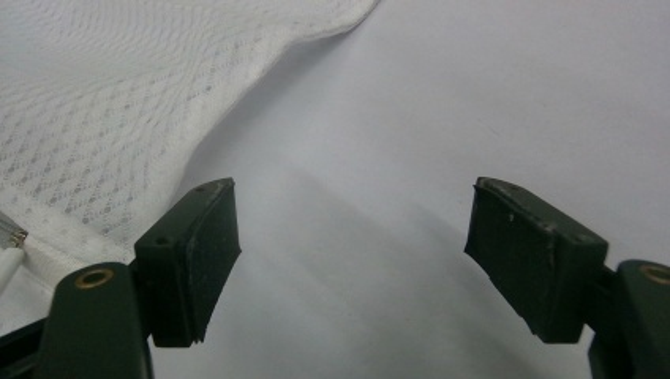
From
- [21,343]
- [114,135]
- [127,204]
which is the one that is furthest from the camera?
[114,135]

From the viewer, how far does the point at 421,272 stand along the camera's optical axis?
0.364 ft

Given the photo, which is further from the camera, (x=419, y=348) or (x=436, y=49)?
(x=436, y=49)

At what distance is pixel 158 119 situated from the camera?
0.148m

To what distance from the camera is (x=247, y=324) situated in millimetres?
112

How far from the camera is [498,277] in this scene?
0.082m

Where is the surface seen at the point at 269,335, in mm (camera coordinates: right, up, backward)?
(-21, -47, -110)

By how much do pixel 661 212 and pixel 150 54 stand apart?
219 millimetres

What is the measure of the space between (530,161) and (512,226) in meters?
0.058

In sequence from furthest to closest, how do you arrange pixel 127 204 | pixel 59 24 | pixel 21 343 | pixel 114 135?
1. pixel 59 24
2. pixel 114 135
3. pixel 127 204
4. pixel 21 343

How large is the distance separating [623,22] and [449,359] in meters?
0.153

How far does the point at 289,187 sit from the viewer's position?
0.426 ft

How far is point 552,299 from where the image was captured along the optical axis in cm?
6.6

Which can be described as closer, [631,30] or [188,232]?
[188,232]

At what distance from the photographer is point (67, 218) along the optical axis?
0.441ft

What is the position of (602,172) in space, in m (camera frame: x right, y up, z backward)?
(0.092, 0.006, -0.116)

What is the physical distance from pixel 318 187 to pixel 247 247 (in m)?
0.034

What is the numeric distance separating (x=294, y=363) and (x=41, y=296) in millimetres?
87

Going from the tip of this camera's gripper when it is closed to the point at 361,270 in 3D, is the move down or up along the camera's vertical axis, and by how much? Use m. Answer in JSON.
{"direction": "down", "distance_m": 0.021}

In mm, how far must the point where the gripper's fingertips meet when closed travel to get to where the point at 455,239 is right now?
33

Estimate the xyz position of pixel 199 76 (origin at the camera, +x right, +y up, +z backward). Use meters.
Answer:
(-0.061, 0.051, -0.155)

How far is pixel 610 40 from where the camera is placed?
139 millimetres

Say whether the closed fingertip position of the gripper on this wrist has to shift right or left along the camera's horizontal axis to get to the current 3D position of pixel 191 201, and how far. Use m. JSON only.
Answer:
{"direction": "left", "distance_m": 0.042}

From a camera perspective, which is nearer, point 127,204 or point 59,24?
point 127,204

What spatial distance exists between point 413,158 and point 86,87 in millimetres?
159

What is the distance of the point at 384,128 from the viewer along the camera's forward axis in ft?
0.449

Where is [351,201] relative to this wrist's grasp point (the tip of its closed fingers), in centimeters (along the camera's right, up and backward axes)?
(-0.3, 0.2, -1.3)
